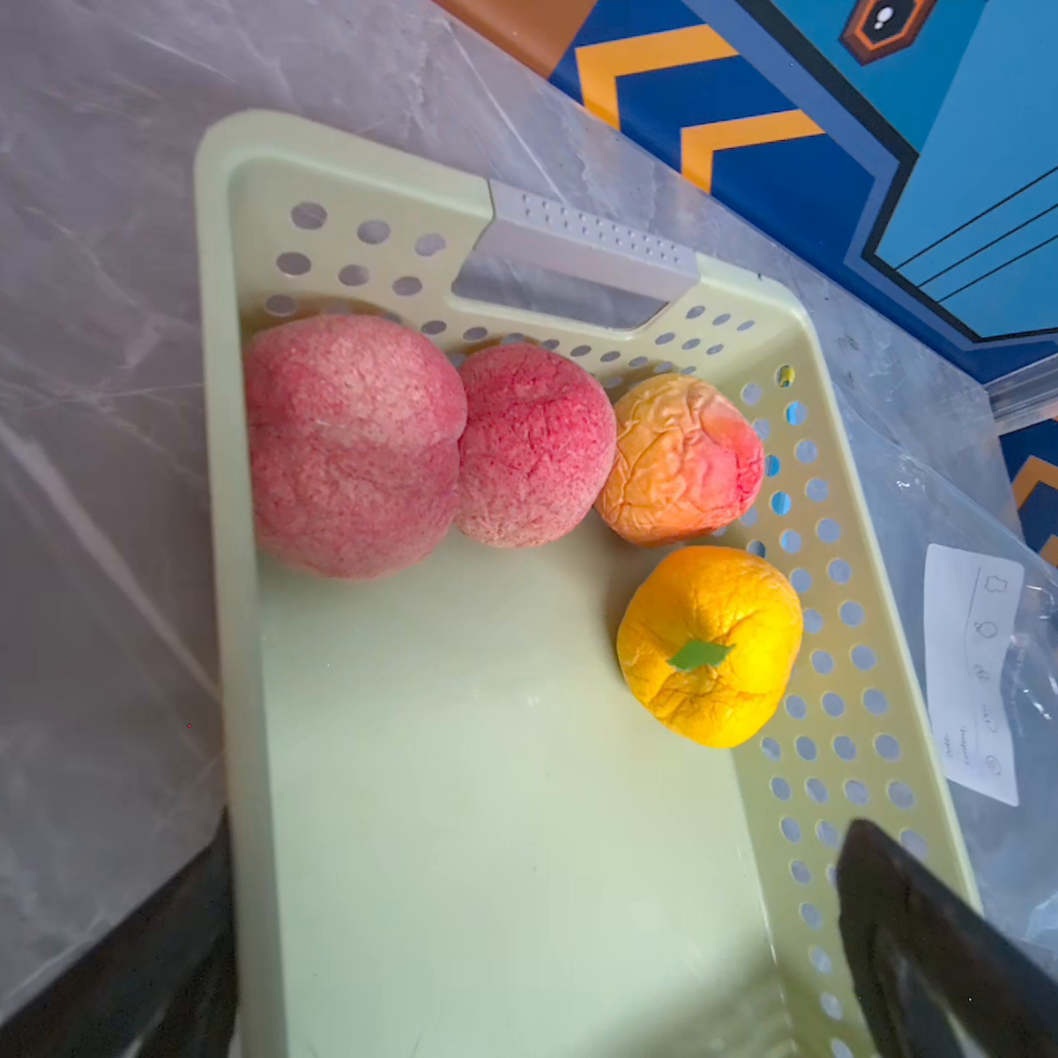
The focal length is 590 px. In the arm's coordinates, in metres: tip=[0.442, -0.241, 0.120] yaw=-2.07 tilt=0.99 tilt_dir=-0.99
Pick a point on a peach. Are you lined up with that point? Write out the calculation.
Peach: at (350, 447)
Spot straight below the gripper: (355, 812)
Error right in the image ~ -0.027 m
Error up in the image ~ 0.080 m
Image right, in the arm's axes = (cos(yaw), sin(yaw)) = (cos(-2.07), sin(-2.07)) = (-0.479, -0.878)
Image up, in the arm's axes = (-sin(yaw), cos(yaw)) = (0.878, -0.479)
Move = error right * image right + error up * image up = -0.027 * (-0.479, -0.878) + 0.080 * (0.878, -0.479) = (0.083, -0.015) m
Goal = tip + move = (0.442, -0.241) + (0.083, -0.015) = (0.525, -0.256) m
Distance to move = sqrt(0.083**2 + (-0.015)**2) = 0.084 m
Lined up (within 0.02 m)? 0.084 >= 0.02, so no
